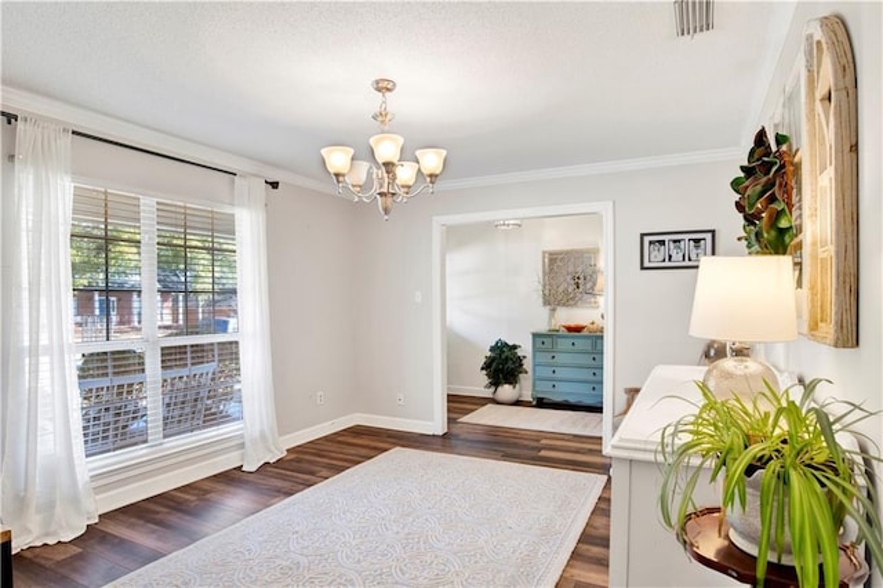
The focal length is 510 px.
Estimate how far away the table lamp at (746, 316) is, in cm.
137.3
